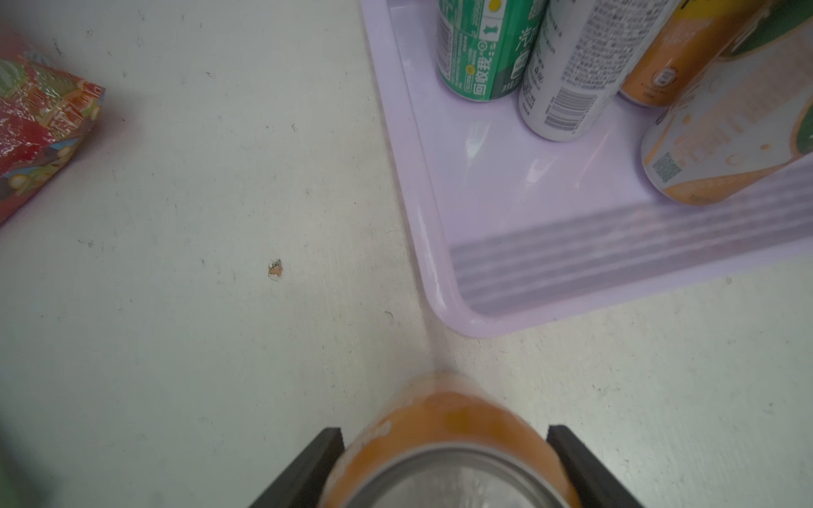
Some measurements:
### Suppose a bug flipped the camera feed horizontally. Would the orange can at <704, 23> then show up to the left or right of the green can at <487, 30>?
left

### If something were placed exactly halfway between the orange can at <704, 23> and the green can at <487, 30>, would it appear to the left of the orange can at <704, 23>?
yes

